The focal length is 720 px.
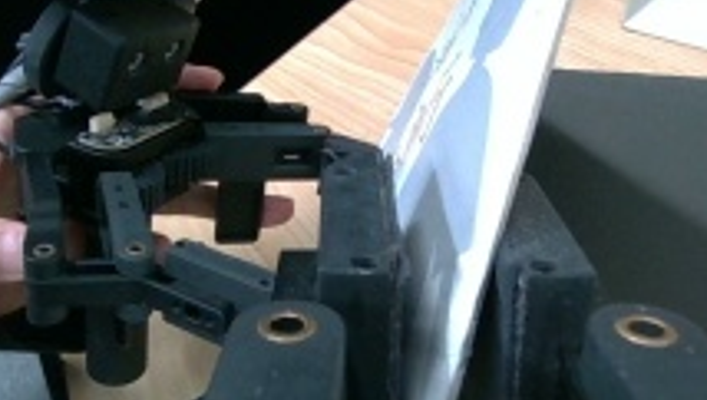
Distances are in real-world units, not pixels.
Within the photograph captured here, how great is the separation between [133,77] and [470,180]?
0.17m

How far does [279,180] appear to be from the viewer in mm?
280

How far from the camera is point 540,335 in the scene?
0.07 meters

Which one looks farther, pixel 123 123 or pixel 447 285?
pixel 123 123

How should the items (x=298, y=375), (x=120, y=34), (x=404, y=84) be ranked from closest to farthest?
(x=298, y=375) → (x=120, y=34) → (x=404, y=84)

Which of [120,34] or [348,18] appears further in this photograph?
[348,18]

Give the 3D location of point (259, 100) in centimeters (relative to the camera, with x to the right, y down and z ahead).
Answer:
(-3.8, -4.0, 28.9)

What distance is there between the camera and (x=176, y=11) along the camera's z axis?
244mm

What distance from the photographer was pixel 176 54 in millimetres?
247

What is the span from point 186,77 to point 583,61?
176 mm

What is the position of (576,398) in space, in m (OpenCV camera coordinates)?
(0.023, 0.020, 0.074)

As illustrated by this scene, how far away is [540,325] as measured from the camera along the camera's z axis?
75 mm

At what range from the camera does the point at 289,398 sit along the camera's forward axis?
6.2 centimetres

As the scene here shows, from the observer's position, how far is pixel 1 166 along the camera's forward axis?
0.24 metres

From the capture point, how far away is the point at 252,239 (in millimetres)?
299

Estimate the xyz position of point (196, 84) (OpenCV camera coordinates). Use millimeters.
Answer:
(-64, -48, 293)

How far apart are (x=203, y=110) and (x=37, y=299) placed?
0.381 ft

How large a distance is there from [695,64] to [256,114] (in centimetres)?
17.8

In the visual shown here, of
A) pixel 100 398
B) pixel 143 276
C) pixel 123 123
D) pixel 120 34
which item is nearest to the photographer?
pixel 143 276

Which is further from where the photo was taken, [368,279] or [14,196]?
[14,196]

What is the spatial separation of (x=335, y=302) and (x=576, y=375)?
2.6cm

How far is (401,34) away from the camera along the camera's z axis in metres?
0.43

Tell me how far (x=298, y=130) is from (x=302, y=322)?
0.21m
